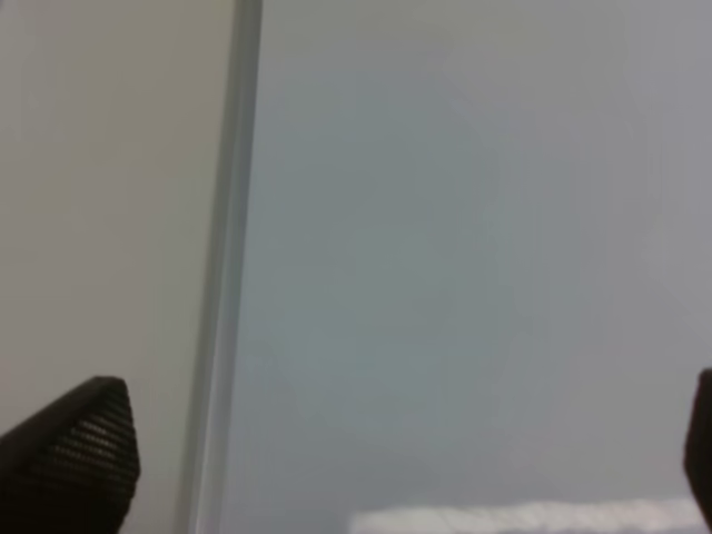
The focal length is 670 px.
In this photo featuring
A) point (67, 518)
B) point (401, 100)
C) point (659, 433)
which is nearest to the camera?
point (67, 518)

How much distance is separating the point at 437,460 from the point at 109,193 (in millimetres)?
245

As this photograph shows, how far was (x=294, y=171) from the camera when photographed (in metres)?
0.429

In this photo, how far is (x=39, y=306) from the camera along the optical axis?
0.374m

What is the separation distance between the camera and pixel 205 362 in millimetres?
385

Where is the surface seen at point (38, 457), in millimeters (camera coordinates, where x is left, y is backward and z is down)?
(44, -95, 27)

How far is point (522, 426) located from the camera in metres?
0.375

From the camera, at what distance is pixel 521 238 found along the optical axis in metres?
0.414

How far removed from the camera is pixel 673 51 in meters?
0.465

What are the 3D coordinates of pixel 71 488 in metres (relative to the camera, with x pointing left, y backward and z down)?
(0.042, -0.102, 0.034)

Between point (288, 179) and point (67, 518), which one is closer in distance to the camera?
point (67, 518)

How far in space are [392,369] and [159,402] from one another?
0.427ft

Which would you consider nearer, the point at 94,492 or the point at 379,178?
the point at 94,492

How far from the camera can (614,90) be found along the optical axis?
0.452 meters

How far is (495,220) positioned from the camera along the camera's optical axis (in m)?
0.418

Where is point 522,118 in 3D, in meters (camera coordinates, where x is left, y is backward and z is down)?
(-0.110, -0.445, -0.095)

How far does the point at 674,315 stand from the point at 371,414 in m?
0.187

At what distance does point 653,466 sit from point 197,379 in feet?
0.833

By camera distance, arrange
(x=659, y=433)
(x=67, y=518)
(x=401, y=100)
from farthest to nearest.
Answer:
1. (x=401, y=100)
2. (x=659, y=433)
3. (x=67, y=518)

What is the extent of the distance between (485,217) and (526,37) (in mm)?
142

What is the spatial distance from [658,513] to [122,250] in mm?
329

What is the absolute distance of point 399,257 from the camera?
0.410 meters
